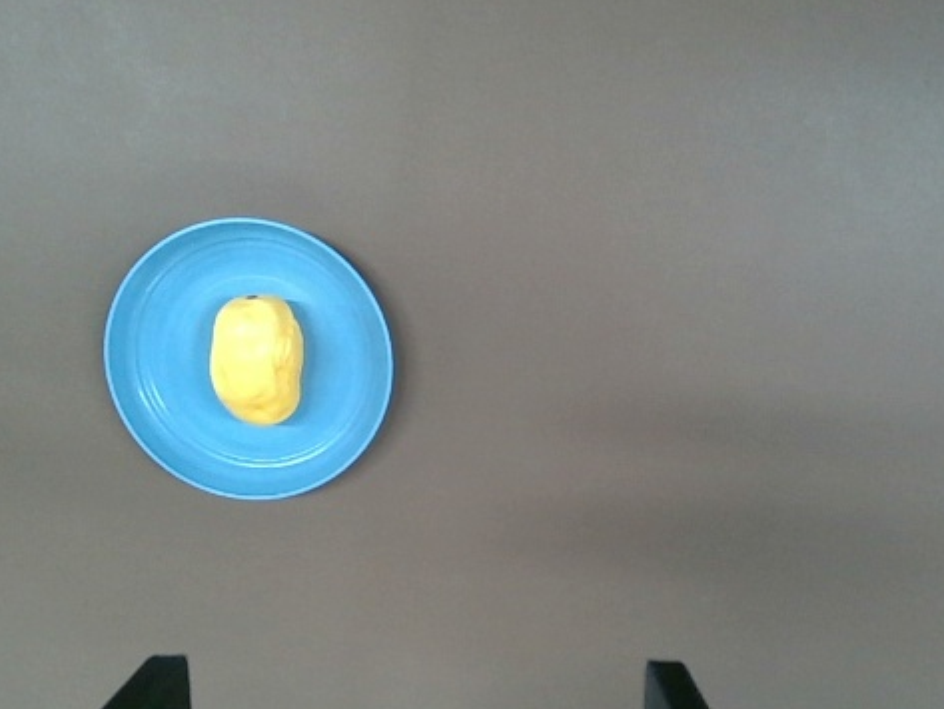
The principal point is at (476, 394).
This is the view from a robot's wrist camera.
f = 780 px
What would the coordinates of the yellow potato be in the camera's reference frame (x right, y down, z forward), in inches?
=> [-5.6, -1.1, 19.8]
